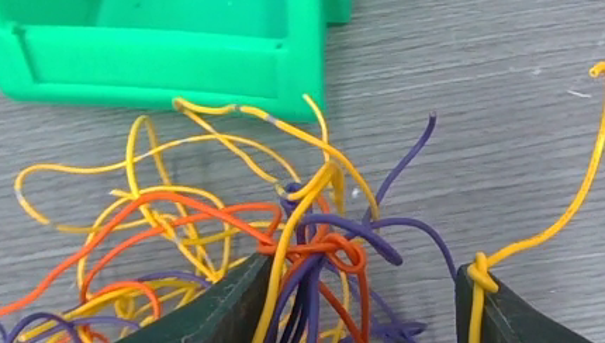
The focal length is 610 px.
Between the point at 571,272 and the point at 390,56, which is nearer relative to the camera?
the point at 571,272

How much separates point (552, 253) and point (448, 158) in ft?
0.17

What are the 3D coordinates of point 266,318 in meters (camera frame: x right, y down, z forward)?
(-0.007, 0.030, 0.126)

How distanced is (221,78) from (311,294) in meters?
0.10

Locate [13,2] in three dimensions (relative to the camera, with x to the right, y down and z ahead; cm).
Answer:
(-9.8, -5.8, 22.6)

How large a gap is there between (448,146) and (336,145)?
43mm

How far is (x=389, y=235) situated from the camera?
22.6 cm

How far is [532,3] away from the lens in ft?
0.80

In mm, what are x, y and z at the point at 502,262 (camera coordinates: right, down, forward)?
(74, 33, 215)

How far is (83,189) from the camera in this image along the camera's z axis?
25.4 centimetres

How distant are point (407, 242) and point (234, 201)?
6.9 cm

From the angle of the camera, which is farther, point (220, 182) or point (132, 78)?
point (220, 182)

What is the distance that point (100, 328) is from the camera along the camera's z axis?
0.768ft

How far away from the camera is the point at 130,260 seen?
9.49 inches

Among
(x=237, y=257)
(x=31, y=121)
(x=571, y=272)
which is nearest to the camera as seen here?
(x=571, y=272)

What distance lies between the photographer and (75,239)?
0.25 m

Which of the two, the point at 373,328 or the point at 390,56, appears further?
the point at 390,56

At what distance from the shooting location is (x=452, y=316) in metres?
0.21

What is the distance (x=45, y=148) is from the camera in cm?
26.3

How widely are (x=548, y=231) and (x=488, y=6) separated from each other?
0.321ft

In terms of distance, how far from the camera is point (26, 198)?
257 millimetres

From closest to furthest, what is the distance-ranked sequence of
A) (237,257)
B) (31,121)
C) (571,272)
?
(571,272)
(237,257)
(31,121)

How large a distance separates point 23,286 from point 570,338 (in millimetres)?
216
